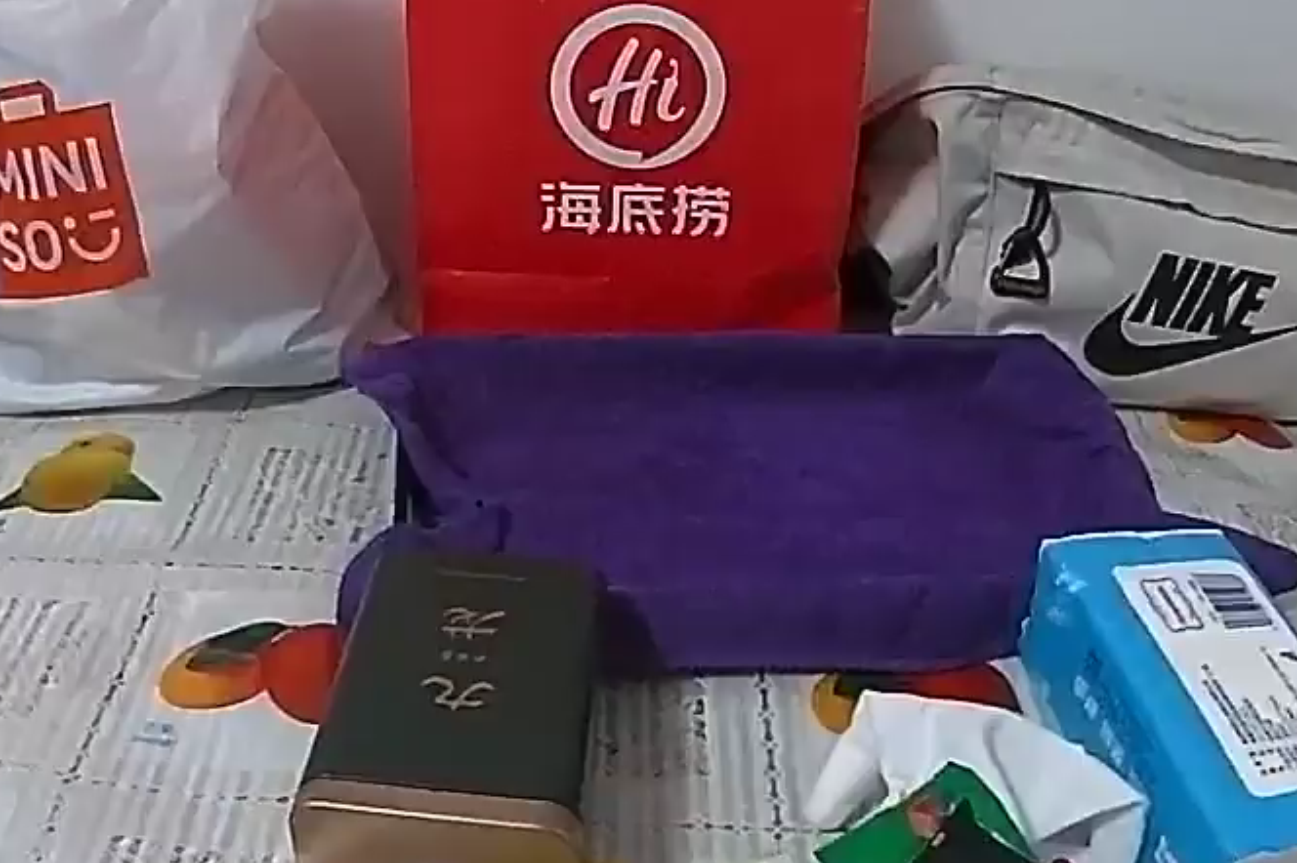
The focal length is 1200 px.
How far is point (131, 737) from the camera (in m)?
0.41
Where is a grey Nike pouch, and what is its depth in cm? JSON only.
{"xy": [1204, 264], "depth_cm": 59.4}
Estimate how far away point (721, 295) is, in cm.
62.3
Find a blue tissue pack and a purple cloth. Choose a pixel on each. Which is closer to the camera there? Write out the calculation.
Blue tissue pack: at (1161, 653), depth ≈ 38.4 cm
Purple cloth: at (770, 494), depth ≈ 54.7 cm
Comparison: 38.4 < 54.7
Answer: blue tissue pack
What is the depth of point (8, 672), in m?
0.43
